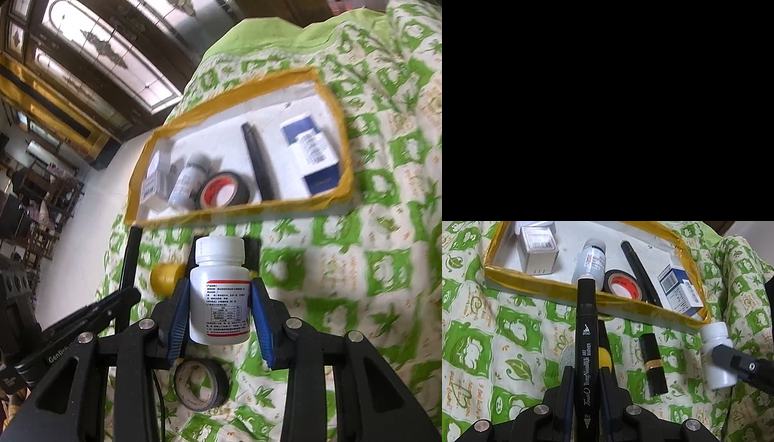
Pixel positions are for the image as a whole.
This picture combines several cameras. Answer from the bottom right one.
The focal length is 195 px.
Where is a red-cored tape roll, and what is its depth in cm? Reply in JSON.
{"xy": [623, 288], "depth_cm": 25.4}
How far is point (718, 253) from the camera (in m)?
0.374
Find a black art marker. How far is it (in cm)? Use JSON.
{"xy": [587, 343], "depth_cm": 11.8}
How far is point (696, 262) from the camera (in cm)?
36.3
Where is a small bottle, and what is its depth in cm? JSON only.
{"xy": [593, 258], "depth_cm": 20.9}
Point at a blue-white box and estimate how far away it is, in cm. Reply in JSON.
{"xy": [680, 289], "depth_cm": 25.6}
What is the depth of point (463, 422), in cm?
11.0
